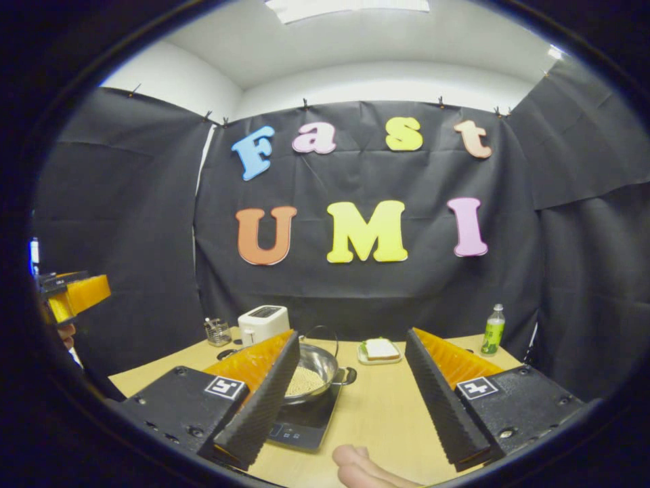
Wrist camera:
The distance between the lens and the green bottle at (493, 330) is 48.1 cm.
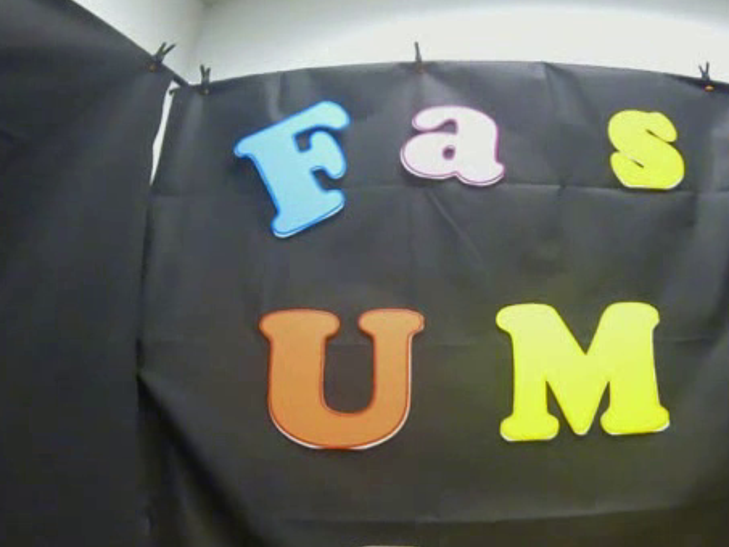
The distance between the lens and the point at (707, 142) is 105.6 cm.
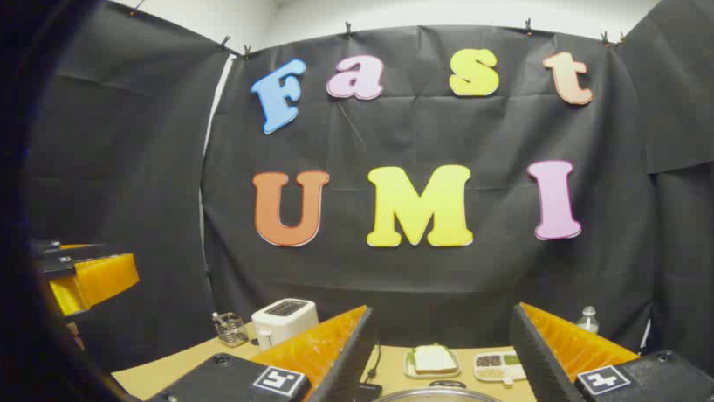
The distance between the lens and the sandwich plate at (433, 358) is 63.7 cm.
